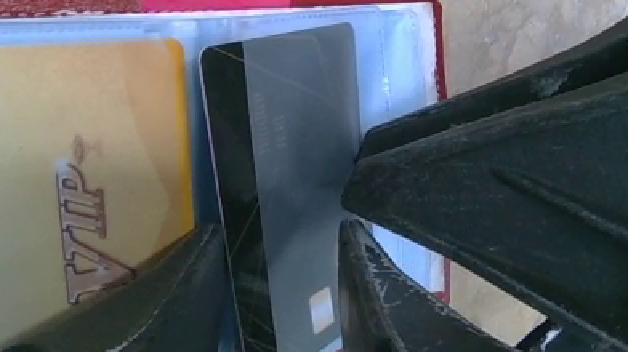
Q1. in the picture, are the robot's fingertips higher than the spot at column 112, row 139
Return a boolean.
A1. False

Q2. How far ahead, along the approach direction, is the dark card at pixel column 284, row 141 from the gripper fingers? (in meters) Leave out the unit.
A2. 0.020

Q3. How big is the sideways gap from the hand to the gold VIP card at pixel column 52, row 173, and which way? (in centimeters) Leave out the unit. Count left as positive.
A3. 4.3

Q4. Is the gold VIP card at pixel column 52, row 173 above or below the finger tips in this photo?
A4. Above

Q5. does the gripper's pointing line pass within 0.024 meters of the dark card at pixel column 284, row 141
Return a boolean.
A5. True

